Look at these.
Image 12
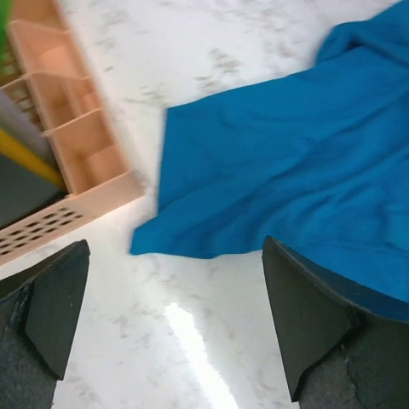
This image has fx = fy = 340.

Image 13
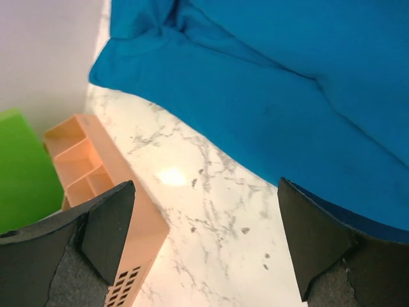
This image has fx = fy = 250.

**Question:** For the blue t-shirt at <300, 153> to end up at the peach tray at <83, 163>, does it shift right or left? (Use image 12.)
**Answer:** Left

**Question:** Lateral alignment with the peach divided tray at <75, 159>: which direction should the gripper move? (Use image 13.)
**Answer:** Left

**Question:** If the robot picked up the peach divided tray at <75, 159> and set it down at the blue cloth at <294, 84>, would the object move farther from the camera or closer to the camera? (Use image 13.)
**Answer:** Closer

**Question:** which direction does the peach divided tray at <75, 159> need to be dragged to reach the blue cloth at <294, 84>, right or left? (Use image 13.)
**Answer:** Right

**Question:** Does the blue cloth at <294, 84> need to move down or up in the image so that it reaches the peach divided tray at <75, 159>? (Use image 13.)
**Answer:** Down

